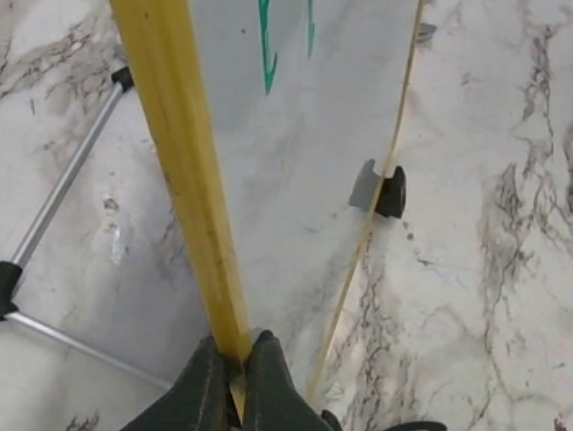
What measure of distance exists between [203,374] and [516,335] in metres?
0.305

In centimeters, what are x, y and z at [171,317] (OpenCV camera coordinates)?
(-5.6, 4.9, 30.6)

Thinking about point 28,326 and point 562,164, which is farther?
point 562,164

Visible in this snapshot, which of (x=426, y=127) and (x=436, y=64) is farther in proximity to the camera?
(x=436, y=64)

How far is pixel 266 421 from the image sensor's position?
9.1 centimetres

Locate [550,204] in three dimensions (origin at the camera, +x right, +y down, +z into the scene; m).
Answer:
(0.175, -0.007, 0.430)

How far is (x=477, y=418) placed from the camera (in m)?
0.343

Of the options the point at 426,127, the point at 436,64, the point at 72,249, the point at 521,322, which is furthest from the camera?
the point at 436,64

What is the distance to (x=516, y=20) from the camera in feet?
1.630

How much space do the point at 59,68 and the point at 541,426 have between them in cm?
32.9

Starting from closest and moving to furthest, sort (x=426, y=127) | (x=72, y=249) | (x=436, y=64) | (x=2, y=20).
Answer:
(x=72, y=249) < (x=2, y=20) < (x=426, y=127) < (x=436, y=64)

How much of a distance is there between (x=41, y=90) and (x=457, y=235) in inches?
9.77

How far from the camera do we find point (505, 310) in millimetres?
379

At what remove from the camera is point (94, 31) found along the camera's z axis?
0.359 m

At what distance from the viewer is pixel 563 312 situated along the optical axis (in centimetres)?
39.5

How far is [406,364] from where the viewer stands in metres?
0.341

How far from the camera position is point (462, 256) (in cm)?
38.5

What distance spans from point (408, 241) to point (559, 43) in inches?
9.37

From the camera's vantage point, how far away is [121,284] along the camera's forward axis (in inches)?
11.99

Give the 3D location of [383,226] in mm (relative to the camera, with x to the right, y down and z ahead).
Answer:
(56, 7, 374)

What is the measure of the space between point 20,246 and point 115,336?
0.200ft

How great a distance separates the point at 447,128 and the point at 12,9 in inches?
10.54
